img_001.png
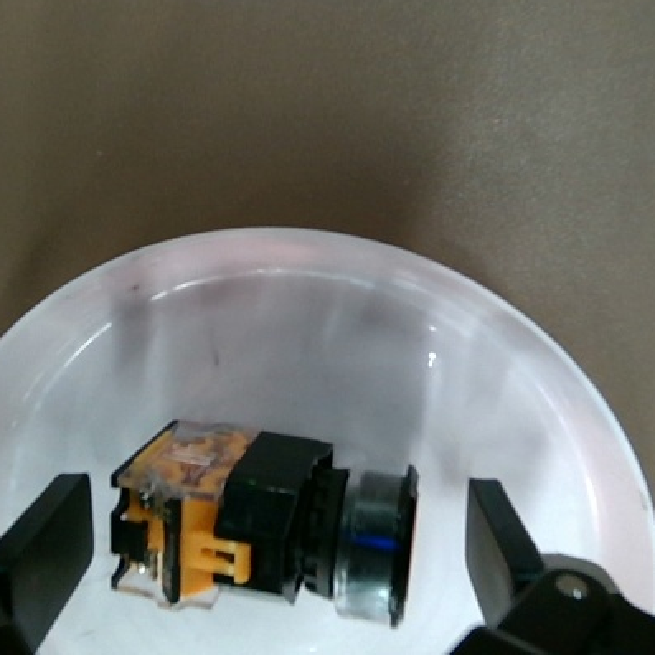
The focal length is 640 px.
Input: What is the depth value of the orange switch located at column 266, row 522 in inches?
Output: 5.4 in
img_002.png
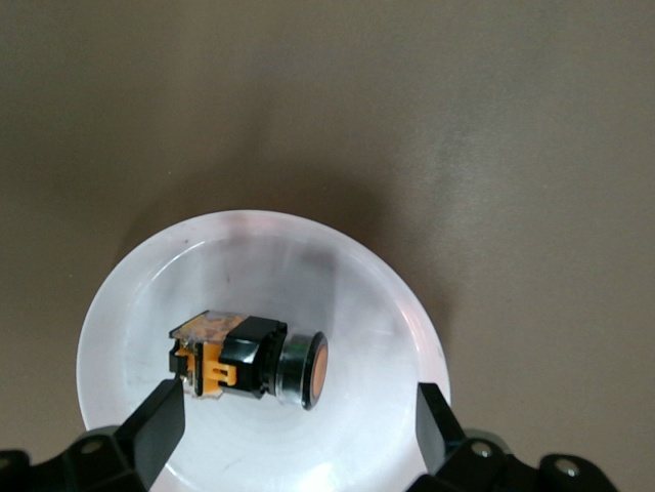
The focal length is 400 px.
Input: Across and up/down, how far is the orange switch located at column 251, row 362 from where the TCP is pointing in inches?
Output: left by 0.9 in / up by 0.4 in
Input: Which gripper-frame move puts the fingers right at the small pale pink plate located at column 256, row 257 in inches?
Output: left by 1.0 in / up by 2.0 in / forward by 1.6 in
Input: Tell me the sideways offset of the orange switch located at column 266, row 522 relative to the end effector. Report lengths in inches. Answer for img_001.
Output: left by 0.1 in
